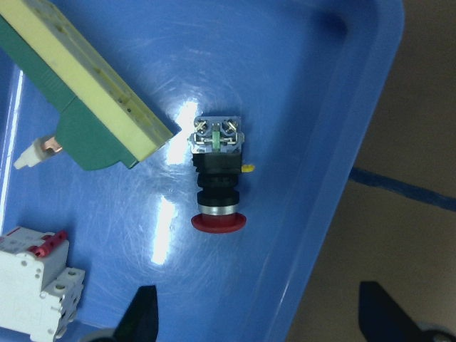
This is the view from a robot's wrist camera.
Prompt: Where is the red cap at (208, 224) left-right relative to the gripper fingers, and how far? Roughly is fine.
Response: I'd say 3 cm to the left.

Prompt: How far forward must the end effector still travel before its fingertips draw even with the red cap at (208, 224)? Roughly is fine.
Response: Around 6 cm forward.

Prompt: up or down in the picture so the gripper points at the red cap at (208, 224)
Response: Move the hand up.

